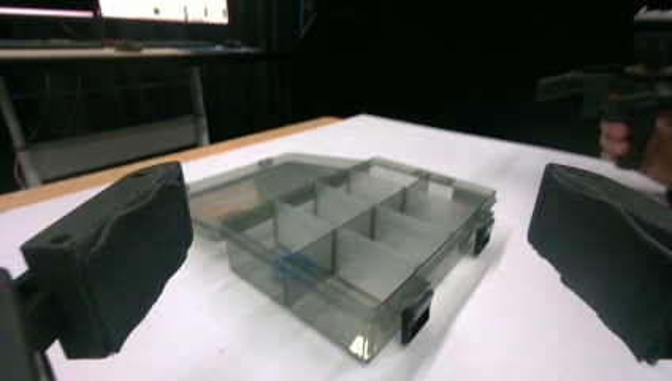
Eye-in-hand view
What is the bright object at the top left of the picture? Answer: A lit screen
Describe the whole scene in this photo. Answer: A see-through grey plastic box with dividers lies open on a white tabletop between two dark gripper fingers. Behind it are a desk with a lit screen and a dark background. At the right edge, a hand holds a dark device.
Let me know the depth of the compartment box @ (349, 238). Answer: 23.0 centimetres.
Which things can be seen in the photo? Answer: A clear divided plastic box, a white tabletop, two dark gripper fingers, a desk with a lit screen, and a hand holding a dark device.
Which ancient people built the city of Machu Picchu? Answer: The Inca built Machu Picchu.
